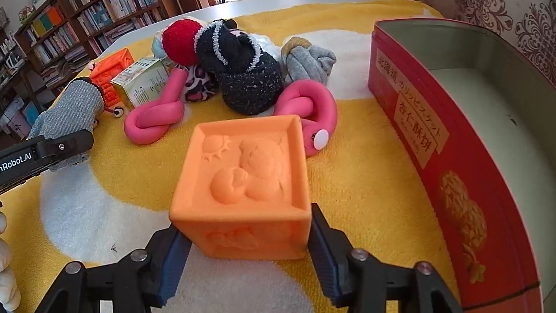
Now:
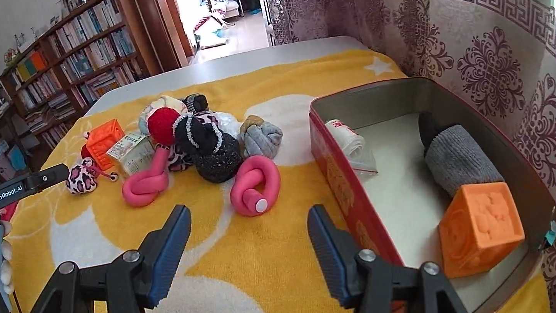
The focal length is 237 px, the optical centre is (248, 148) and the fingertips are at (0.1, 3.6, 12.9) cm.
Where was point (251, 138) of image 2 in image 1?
[296, 61]
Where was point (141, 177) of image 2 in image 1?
[149, 106]
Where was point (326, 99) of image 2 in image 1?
[394, 23]
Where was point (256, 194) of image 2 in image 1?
[311, 123]
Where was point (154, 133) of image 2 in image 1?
[169, 48]
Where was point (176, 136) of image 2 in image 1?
[199, 49]
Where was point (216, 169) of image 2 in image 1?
[249, 94]
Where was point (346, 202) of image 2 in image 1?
[427, 147]
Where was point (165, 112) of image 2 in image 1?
[186, 24]
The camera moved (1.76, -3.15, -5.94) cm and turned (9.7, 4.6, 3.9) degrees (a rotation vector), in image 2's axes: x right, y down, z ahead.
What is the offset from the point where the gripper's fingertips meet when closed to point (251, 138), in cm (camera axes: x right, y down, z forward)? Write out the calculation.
Same point in image 1: (296, 61)
Lens distortion: too large to triangulate
Estimated depth ≈ 25.4 cm
Right of the camera = (x − centre x) × depth ÷ focal length = (251 − 248) × 25.4 ÷ 237 = 0.3 cm
Down from the camera = (y − centre y) × depth ÷ focal length = (138 − 148) × 25.4 ÷ 237 = -1.1 cm
From the fingertips = (right, down, depth) − fingertips = (0.3, -1.1, 25.4) − (0.1, 3.6, 12.9) = (0.2, -4.7, 12.5) cm
If I closed now, would that point be between the fingertips? no
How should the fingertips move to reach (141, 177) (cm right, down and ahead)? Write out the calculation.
Same point in image 1: (149, 106)
Lens distortion: too large to triangulate
Estimated depth ≈ 26.4 cm
Right of the camera ≈ -13.1 cm
Down from the camera ≈ 3.5 cm
From the fingertips = (right, down, depth) − fingertips = (-13.1, 3.5, 26.4) − (0.1, 3.6, 12.9) = (-13.2, -0.1, 13.5) cm
If I closed now, would that point be between the fingertips? no
